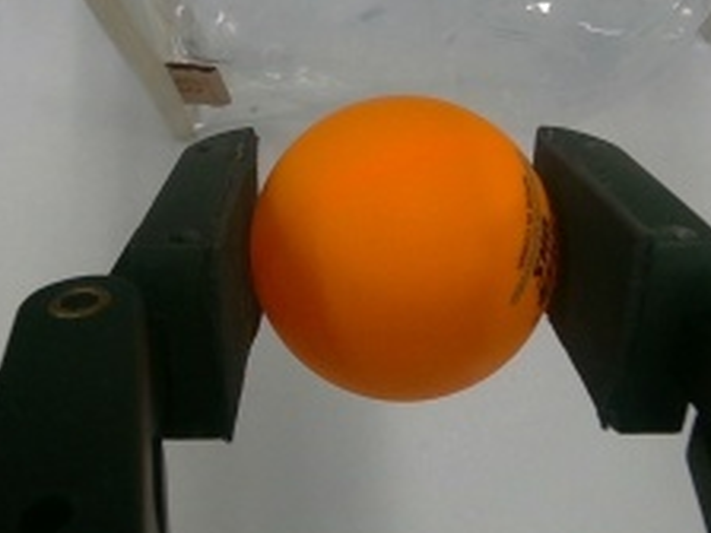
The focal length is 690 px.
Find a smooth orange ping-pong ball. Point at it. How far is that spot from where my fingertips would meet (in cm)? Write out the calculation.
Where the fingertips would meet: pixel (402, 239), depth ≈ 11.2 cm
Smooth orange ping-pong ball: pixel (398, 249), depth ≈ 8.7 cm
Ahead = object depth − fingertip depth = 8.7 − 11.2 = -2.5 cm
Right of the fingertips ≈ -0.3 cm
Down from the fingertips ≈ 0.0 cm
Straight-line distance = √(ahead² + right² + down²) = √((-2.5)² + (-0.3)² + 0.0²) = 2.5 cm
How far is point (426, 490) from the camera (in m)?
0.251
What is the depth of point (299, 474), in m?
0.256
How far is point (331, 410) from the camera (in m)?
0.260
